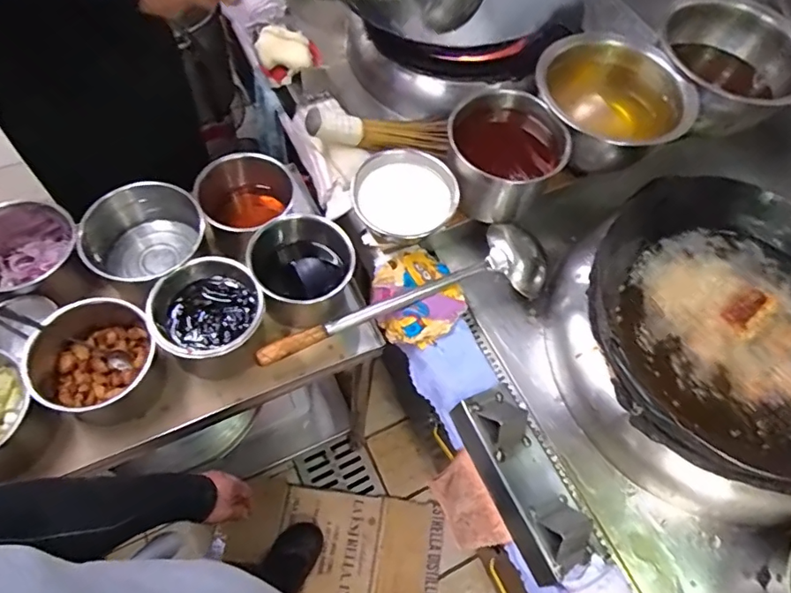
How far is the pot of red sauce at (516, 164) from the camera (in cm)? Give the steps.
Opposite edges: (508, 89), (508, 222)
Real size parallel to the image plane ~ 22.5 cm
Size in pixels = 222 - 89 = 133 px
Focal length ~ 520 px
Distance = focal length * real size / size in pixels = 520 * 22.5 / 133 = 88.0 cm
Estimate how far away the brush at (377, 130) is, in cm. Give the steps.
Opposite edges: (305, 124), (448, 139)
Real size parallel to the image plane ~ 25.6 cm
Size in pixels = sqrt((448 - 305)**2 + (139 - 124)**2) = 144 px
Distance = focal length * real size / size in pixels = 520 * 25.6 / 144 = 92.4 cm
